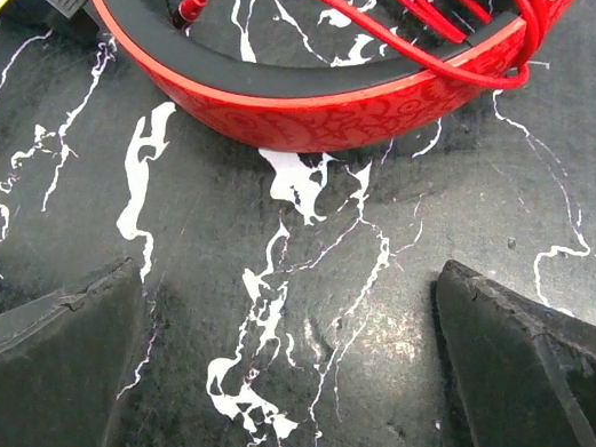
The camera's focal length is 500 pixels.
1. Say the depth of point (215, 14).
Point (215, 14) appears at a camera distance of 0.191 m.
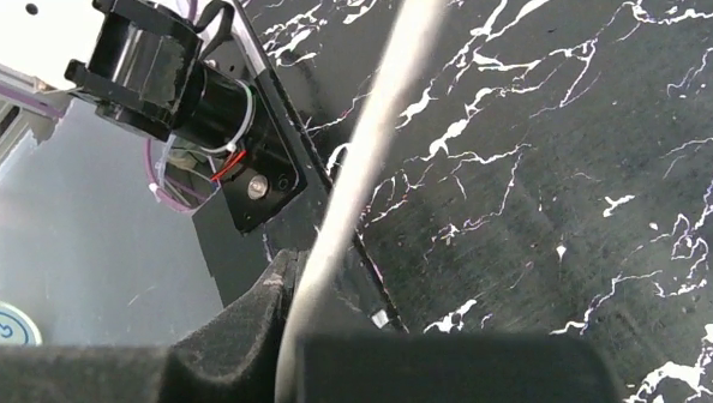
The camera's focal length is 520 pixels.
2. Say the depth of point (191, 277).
Point (191, 277) appears at a camera distance of 0.426 m.
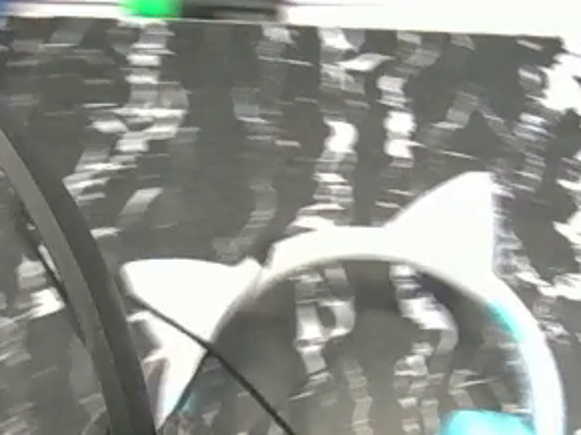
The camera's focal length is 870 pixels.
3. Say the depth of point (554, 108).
Point (554, 108) appears at a camera distance of 0.515 m.
